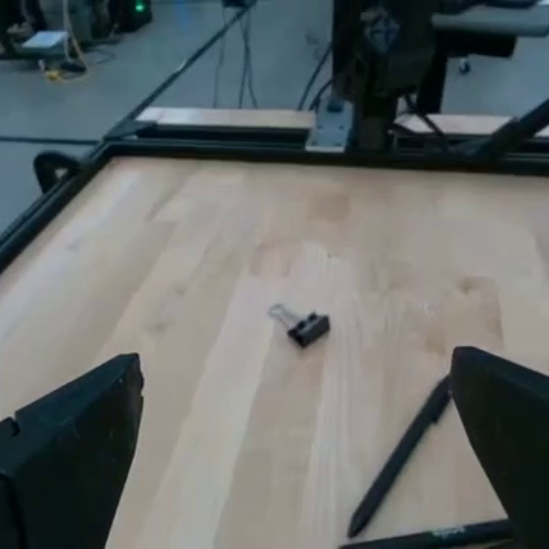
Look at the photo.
How much lateral travel brings the tool tip in line with the small black clip at (308, 327) in centimetres? Tell me briefly.
=> Maybe 3.8 cm right.
What's the move from fingertips to the black pen at (430, 412), per gripper axis in centimetres? Answer in a sentence.
=> The black pen at (430, 412) is 11.6 cm right, 15.0 cm down and 19.6 cm forward.
distance from camera to the small black clip at (308, 327) in centimetres? Answer in a sentence.
=> It's roughly 41.1 cm from the lens.
